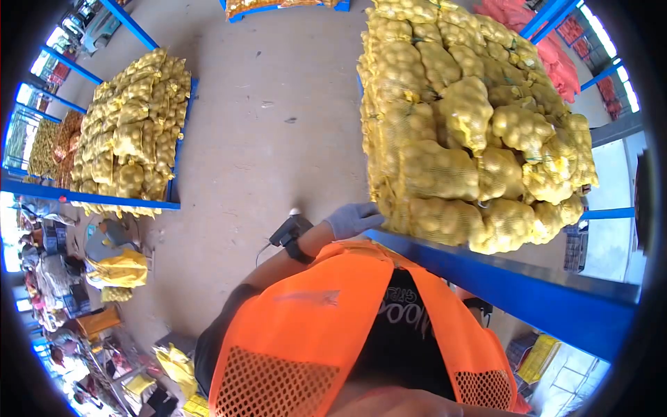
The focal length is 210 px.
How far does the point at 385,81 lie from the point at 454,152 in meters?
0.411

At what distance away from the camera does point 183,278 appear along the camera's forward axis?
4.682 feet

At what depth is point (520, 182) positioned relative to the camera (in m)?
0.578

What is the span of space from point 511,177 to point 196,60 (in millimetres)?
2707

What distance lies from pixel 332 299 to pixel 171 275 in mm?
1887

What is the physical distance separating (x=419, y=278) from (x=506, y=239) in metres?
0.570

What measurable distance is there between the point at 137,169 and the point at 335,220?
1.386 meters

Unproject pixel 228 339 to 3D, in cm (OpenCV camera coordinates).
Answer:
(-10.4, 14.7, 17.5)

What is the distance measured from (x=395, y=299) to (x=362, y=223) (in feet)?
0.661

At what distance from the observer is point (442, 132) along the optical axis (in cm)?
71.7

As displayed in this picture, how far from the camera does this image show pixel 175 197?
4.697 ft

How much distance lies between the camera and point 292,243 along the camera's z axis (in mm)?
426

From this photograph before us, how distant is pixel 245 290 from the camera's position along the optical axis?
1.224 ft

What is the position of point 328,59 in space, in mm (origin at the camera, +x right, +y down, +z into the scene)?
(17, -1147, 1454)

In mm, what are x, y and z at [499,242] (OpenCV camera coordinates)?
(593, 142, 544)

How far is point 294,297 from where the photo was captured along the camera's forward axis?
0.772 feet

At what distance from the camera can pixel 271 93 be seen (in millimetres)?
1462

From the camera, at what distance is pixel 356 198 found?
4.856ft
